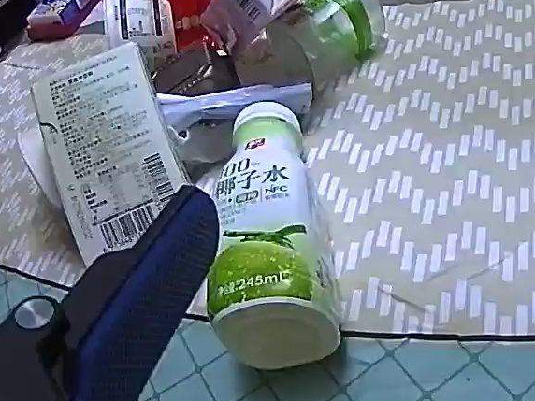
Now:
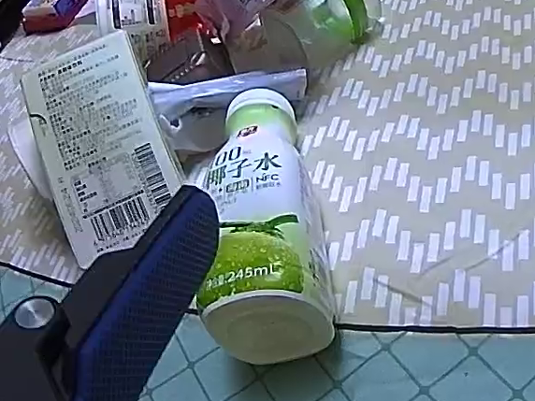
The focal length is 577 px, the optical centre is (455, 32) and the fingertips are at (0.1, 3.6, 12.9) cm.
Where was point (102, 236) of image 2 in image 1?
[111, 243]
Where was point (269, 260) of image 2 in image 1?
[279, 269]
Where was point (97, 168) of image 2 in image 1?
[107, 177]
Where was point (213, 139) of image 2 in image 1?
[221, 150]
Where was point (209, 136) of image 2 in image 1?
[217, 146]
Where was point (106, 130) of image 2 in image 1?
[116, 139]
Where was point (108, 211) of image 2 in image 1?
[118, 219]
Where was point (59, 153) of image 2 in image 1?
[69, 162]
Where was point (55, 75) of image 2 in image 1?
[66, 84]
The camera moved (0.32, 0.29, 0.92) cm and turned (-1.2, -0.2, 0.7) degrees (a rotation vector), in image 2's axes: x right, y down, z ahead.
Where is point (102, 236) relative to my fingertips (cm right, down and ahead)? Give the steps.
Same point in image 1: (111, 243)
Lens distortion: too large to triangulate
Depth by eye ≈ 23.6 cm
Right of the camera ≈ -17.7 cm
Down from the camera ≈ 10.3 cm
Offset = (right, down, depth) - fingertips = (-17.7, 10.3, 23.6) - (0.1, 3.6, 12.9) = (-17.8, 6.7, 10.7) cm
Would closing now pinch that exact spot? no
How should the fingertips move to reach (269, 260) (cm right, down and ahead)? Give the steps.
Same point in image 1: (279, 269)
Lens distortion: too large to triangulate
Depth by eye ≈ 19.4 cm
Right of the camera ≈ -6.9 cm
Down from the camera ≈ 8.5 cm
Offset = (right, down, depth) - fingertips = (-6.9, 8.5, 19.4) - (0.1, 3.6, 12.9) = (-7.0, 4.9, 6.5) cm
Would closing now pinch that exact spot? no
